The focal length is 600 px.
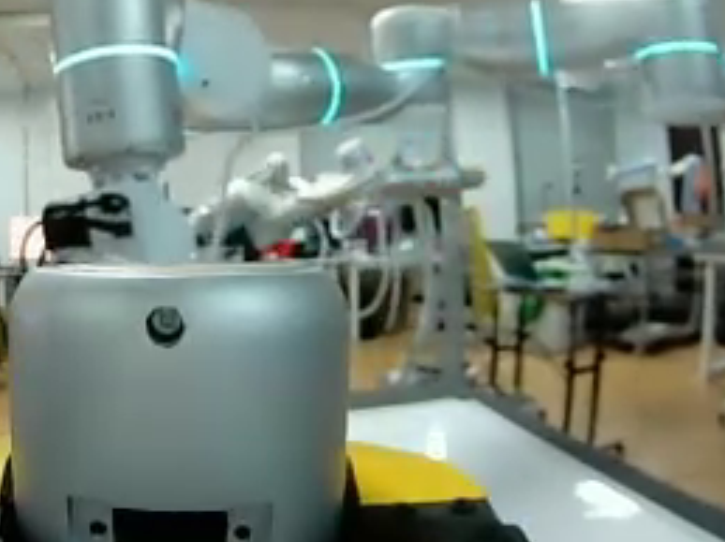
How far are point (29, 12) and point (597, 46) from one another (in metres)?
3.908

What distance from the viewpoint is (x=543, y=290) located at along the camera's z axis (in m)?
2.415

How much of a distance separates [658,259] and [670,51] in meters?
4.380

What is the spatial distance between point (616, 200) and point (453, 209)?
3.213 metres

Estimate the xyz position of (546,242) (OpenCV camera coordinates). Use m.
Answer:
(1.597, -0.198, 4.962)

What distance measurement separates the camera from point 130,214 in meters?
0.390

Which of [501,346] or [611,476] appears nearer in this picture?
[611,476]

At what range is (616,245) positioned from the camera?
13.992ft

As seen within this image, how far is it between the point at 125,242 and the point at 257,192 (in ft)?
4.775

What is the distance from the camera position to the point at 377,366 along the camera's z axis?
13.182 ft

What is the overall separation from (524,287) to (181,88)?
229.0 centimetres

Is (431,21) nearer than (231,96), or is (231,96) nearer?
(231,96)

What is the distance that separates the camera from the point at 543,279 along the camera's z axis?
254.8cm

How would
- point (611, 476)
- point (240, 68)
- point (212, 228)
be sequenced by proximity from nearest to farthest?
point (240, 68) < point (611, 476) < point (212, 228)

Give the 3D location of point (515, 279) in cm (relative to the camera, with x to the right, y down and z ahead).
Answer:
(70.3, 5.1, 266.0)

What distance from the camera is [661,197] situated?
4.065 m

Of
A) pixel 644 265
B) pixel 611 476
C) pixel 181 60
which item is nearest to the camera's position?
pixel 181 60

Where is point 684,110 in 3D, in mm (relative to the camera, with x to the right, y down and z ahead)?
(445, -187, 695)

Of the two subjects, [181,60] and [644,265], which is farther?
[644,265]

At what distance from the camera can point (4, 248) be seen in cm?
447.3

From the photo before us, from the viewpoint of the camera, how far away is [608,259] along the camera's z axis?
14.413 ft

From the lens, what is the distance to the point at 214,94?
486 mm

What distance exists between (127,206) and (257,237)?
151.3 centimetres
